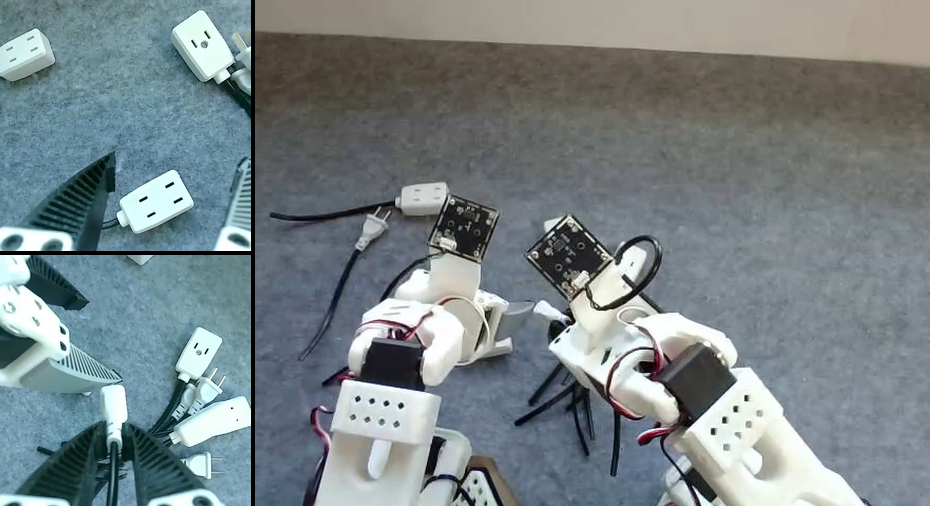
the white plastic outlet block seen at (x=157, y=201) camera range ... 17 cm
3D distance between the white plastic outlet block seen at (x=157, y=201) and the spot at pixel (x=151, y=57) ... 12 cm
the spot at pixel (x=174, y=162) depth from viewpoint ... 19 cm
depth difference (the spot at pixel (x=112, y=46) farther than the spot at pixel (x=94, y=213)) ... 13 cm
